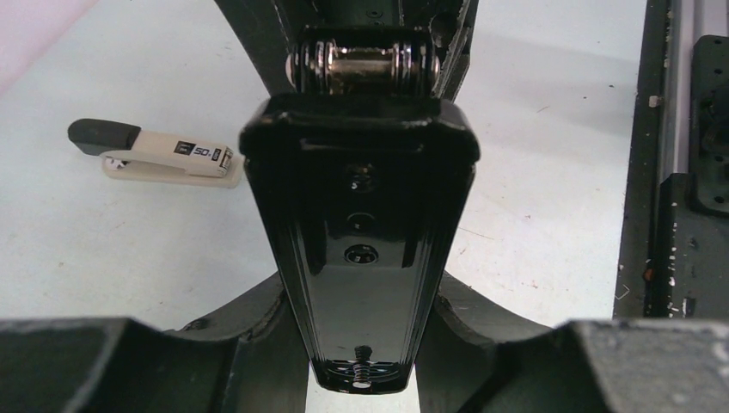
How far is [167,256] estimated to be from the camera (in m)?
0.330

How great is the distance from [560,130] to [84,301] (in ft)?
1.489

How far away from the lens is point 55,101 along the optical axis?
442 millimetres

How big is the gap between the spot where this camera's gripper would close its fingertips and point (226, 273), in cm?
20.8

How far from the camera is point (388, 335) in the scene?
9.5cm

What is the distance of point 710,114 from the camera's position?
0.318 meters

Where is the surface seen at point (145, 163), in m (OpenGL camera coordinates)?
(-0.219, 0.044, -0.364)

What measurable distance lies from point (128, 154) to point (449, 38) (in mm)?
338

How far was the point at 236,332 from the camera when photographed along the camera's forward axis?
6.5 centimetres

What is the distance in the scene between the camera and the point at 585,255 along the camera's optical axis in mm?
288

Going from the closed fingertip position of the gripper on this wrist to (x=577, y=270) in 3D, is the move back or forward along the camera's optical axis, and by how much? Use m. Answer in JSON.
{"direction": "forward", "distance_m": 0.135}

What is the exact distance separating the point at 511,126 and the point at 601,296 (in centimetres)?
16.6

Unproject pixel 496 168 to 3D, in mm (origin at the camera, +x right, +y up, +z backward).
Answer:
(117, 36, -332)

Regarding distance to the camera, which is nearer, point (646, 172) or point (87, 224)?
point (646, 172)

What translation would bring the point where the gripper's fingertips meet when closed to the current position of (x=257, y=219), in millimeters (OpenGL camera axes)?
(-97, 7, -187)

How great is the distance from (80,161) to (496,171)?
429 millimetres

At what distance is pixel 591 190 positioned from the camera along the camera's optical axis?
0.312m

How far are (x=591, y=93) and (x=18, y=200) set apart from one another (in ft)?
1.934

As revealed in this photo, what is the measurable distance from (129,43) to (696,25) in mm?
657

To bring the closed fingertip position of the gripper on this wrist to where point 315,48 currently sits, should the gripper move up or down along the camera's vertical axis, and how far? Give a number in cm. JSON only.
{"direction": "up", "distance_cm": 4.6}

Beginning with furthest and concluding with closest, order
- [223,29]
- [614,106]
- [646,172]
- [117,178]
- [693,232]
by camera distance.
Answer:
[223,29] > [117,178] > [614,106] > [646,172] > [693,232]

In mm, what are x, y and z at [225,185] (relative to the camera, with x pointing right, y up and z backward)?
(-135, 22, -353)

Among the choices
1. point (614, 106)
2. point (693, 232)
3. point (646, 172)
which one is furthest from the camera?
point (614, 106)

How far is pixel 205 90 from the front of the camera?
420mm

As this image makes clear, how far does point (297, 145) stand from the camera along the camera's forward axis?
0.176 ft

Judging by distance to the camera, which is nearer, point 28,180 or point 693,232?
point 693,232

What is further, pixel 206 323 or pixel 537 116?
pixel 537 116
